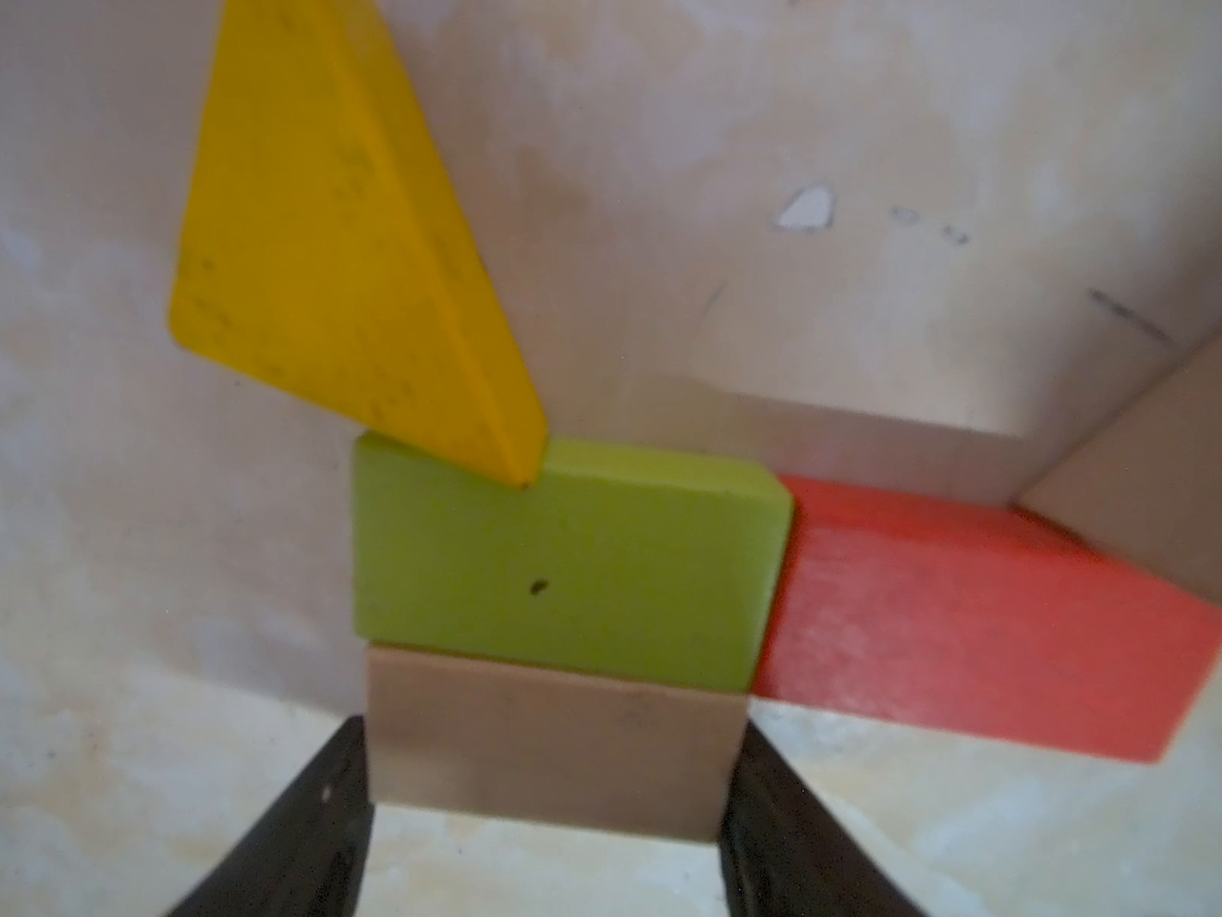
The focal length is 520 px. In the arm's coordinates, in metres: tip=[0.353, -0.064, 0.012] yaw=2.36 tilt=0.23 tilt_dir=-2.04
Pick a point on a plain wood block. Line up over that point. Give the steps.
Plain wood block: pixel (500, 740)
Where the gripper would land: (542, 745)
Offset right in the picture ≈ -0.006 m
Offset up in the picture ≈ 0.011 m
Picture right, in the arm's axes = (cos(yaw), sin(yaw)) = (cos(2.36), sin(2.36)) = (-0.710, 0.704)
Picture up, in the arm's axes = (-sin(yaw), cos(yaw)) = (-0.704, -0.710)
Move = offset right · picture right + offset up · picture up = -0.006 · (-0.710, 0.704) + 0.011 · (-0.704, -0.710) = (-0.003, -0.012) m
Goal = tip + move = (0.353, -0.064) + (-0.003, -0.012) = (0.350, -0.076) m
Length of the move = √((-0.003)² + (-0.012)²) = 0.012 m
Already lined up (within 0.02 m)? 0.012 < 0.02, so yes
